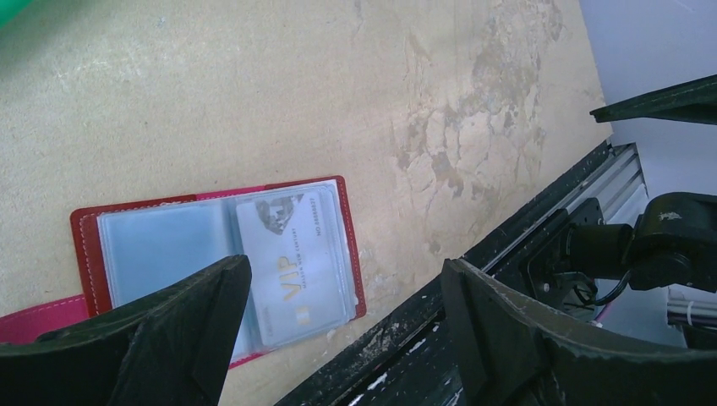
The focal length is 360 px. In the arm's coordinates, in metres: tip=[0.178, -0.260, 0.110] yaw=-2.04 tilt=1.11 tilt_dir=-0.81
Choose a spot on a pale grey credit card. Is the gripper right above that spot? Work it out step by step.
Pale grey credit card: pixel (290, 244)
Going straight down, the gripper lands at: (268, 265)
Error right in the image ≈ 0.013 m
Error up in the image ≈ 0.012 m
Image right, in the arm's axes = (cos(yaw), sin(yaw)) = (cos(-2.04), sin(-2.04)) = (-0.452, -0.892)
Image up, in the arm's axes = (-sin(yaw), cos(yaw)) = (0.892, -0.452)
Move = error right · image right + error up · image up = 0.013 · (-0.452, -0.892) + 0.012 · (0.892, -0.452) = (0.005, -0.017) m
New position = tip + move = (0.178, -0.260) + (0.005, -0.017) = (0.183, -0.277) m
Length of the move = √(0.005² + (-0.017)²) = 0.018 m
Lined up (within 0.02 m)? 0.018 < 0.02, so yes
